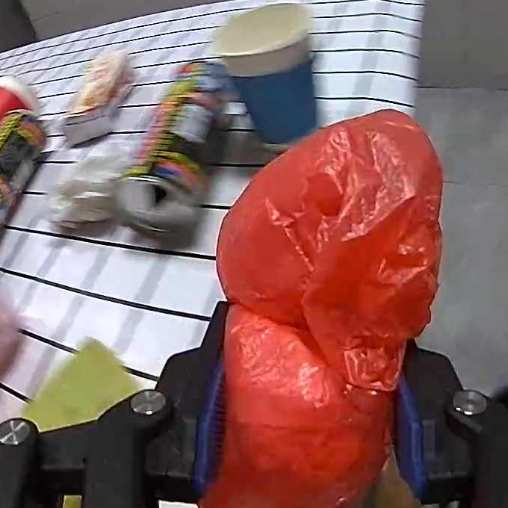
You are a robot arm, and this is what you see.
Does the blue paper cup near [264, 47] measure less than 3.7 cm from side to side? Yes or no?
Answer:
no
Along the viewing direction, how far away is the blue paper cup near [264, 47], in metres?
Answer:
approximately 0.249 m
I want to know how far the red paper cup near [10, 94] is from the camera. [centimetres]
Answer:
approximately 38.7 cm
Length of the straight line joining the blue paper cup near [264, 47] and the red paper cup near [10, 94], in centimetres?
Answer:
approximately 30.7 cm
